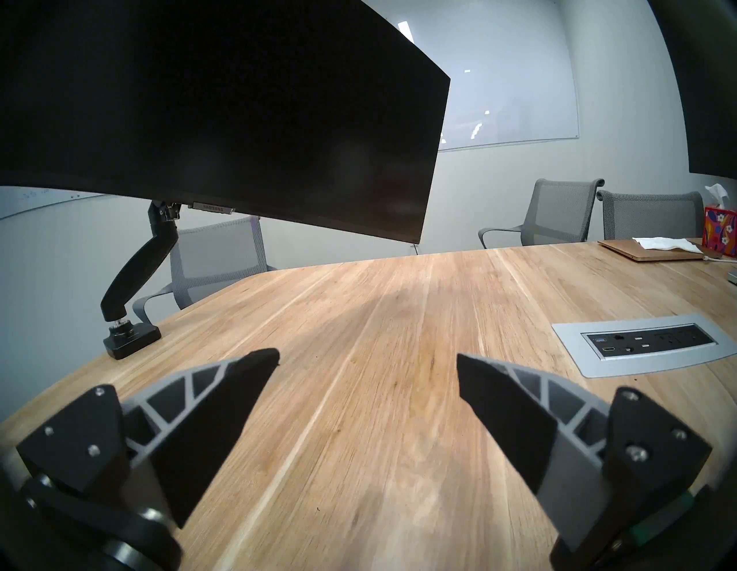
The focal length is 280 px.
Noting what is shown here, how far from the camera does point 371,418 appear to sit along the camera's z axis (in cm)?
25.9

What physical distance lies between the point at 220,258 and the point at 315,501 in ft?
4.290

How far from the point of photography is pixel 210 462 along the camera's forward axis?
68mm

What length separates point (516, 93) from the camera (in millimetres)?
1983

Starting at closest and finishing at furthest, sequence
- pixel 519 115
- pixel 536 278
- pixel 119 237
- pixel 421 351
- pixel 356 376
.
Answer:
pixel 356 376 < pixel 421 351 < pixel 536 278 < pixel 119 237 < pixel 519 115

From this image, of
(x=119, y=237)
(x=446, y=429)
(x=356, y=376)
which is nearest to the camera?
(x=446, y=429)

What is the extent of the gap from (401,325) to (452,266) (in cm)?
32.3

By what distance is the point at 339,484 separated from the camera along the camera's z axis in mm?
195

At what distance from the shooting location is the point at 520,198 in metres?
2.221

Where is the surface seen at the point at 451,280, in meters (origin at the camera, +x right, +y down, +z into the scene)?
(0.187, 0.000, 0.592)

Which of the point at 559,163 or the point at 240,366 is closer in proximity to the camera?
the point at 240,366

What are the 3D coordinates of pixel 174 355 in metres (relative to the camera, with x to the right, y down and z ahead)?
(-0.316, 0.126, 0.434)

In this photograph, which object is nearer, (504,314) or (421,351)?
(421,351)

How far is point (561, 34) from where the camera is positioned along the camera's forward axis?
1.702m

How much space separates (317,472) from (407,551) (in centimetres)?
9.3

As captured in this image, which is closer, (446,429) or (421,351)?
(446,429)

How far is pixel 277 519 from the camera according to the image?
0.561 feet

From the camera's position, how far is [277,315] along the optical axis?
1.797ft

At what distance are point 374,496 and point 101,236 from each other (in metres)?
2.526

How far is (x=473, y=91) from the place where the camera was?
206.5 centimetres

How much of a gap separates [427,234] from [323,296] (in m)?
2.080

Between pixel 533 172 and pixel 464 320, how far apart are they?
231.3 centimetres

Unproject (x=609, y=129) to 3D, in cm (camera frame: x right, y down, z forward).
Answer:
(195.3, -119.7, 181.3)
